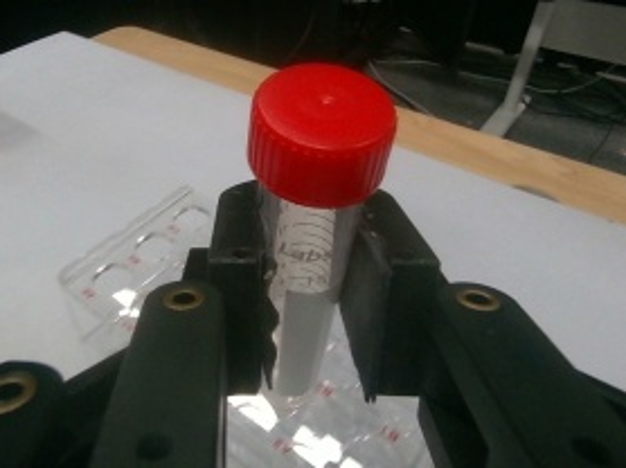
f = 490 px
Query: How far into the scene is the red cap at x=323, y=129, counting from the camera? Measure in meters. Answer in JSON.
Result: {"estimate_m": 0.056}
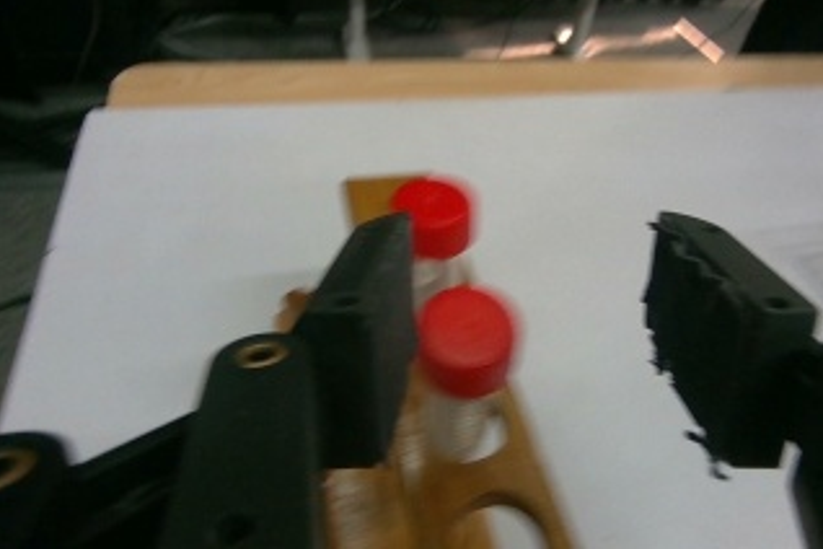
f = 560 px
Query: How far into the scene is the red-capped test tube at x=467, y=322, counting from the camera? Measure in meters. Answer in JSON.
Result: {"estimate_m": 0.111}
